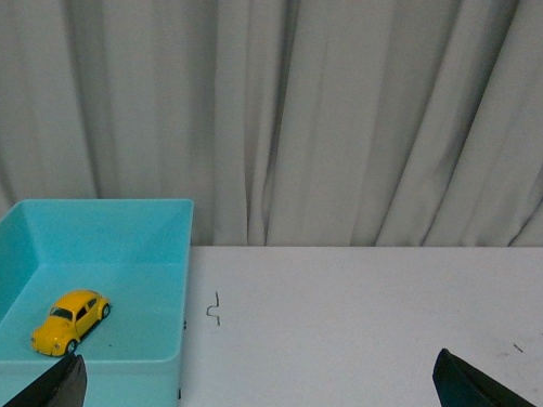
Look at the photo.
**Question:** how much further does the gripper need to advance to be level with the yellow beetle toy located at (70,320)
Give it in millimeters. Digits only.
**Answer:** 285

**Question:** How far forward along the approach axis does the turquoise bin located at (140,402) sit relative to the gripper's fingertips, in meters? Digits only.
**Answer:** 0.174

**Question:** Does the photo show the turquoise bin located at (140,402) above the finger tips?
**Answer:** no

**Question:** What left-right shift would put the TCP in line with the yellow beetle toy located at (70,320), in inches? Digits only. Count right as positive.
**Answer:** -6.2

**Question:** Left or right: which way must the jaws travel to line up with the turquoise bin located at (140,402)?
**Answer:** left

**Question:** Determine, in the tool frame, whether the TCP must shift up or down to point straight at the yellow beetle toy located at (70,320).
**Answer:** down

